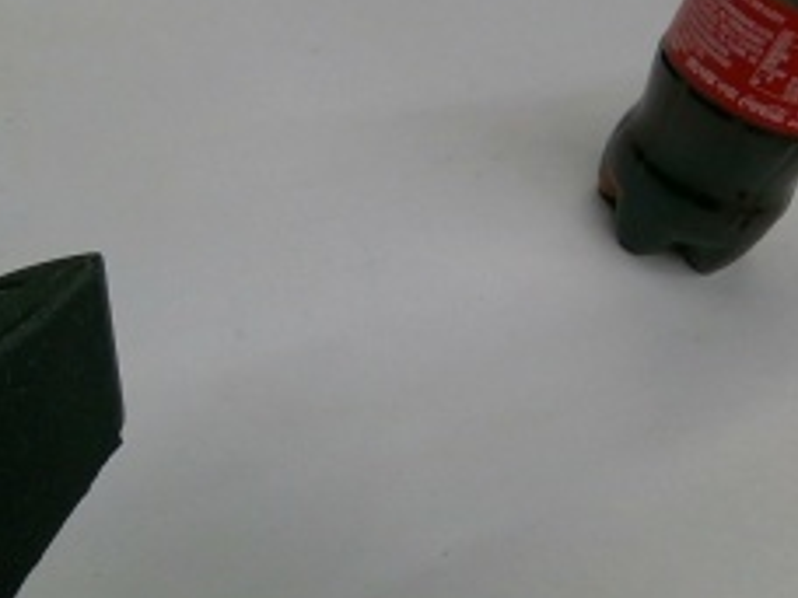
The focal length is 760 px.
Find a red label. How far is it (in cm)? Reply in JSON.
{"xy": [771, 61], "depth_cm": 20.6}
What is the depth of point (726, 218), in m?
0.25
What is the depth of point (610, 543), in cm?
19.2
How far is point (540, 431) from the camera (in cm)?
20.9
